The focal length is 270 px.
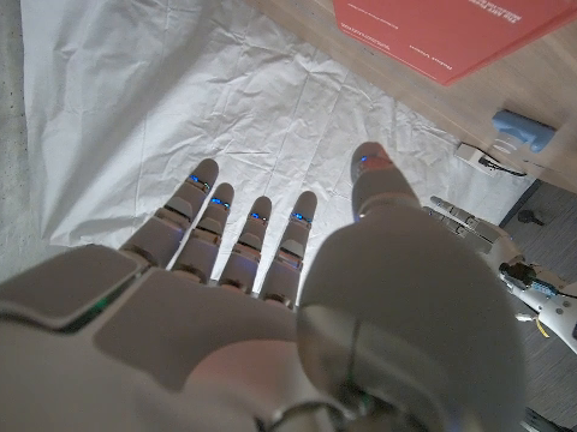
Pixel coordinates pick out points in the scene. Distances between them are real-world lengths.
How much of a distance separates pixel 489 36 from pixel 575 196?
2.20 meters

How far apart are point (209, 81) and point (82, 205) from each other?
567mm

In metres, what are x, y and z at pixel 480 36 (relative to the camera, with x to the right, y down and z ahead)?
(0.142, -0.124, 0.213)

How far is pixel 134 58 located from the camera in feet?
2.31

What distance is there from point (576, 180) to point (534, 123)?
365 mm

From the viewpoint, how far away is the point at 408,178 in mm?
1022

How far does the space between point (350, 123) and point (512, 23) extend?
0.73 m

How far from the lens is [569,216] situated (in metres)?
1.75

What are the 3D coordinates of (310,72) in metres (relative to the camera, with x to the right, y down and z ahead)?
(0.062, -0.389, 0.797)

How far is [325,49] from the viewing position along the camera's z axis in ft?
2.44

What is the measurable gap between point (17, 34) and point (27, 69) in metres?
0.07

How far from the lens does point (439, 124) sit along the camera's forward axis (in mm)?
896

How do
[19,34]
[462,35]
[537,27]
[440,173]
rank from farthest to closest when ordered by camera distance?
[440,173], [19,34], [462,35], [537,27]

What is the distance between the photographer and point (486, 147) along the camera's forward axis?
34.20 inches

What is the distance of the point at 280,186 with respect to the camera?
0.93 m

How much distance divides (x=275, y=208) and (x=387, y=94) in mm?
494

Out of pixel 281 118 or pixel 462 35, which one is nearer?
pixel 462 35

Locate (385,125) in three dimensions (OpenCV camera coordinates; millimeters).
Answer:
(317, -278, 917)

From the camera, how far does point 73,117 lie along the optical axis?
2.380ft

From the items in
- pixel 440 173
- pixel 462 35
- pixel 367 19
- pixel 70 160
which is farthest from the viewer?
pixel 440 173

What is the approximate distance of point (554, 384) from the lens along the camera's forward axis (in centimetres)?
167.0

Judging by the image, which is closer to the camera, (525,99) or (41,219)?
(525,99)

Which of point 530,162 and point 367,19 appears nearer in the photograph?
point 367,19
